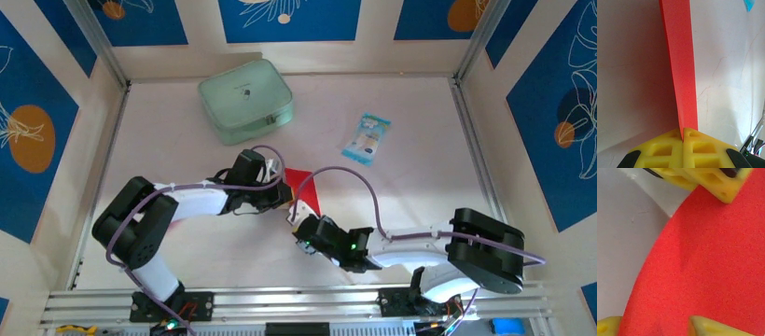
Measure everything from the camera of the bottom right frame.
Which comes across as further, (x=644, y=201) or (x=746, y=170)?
(x=644, y=201)

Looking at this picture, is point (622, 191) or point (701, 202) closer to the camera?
point (701, 202)

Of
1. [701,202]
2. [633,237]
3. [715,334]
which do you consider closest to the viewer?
[715,334]

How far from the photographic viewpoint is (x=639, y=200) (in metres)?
0.163

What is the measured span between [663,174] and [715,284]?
6.8 centimetres

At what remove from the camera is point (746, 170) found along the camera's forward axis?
0.306ft

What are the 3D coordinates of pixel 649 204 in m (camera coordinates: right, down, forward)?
(-0.021, -0.032, 0.164)

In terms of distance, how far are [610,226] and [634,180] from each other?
3.8 cm

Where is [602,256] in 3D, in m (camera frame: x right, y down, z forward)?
(-0.047, 0.003, 0.144)

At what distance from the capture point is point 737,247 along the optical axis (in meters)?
0.153

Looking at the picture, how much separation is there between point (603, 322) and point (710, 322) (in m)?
0.037

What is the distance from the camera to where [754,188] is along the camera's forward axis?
0.522 feet

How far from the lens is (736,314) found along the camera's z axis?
0.492 ft

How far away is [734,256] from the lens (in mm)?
152

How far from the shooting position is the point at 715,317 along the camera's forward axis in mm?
143

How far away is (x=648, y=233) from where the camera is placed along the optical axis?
15.7cm

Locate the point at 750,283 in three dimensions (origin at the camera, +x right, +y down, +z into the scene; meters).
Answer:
(0.041, 0.019, 0.156)

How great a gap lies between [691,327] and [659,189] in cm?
10.8

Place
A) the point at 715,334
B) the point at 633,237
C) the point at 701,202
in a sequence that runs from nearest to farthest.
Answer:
the point at 715,334, the point at 701,202, the point at 633,237

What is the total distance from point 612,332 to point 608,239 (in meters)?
0.082

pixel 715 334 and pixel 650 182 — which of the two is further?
pixel 650 182

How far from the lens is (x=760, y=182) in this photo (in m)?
0.162
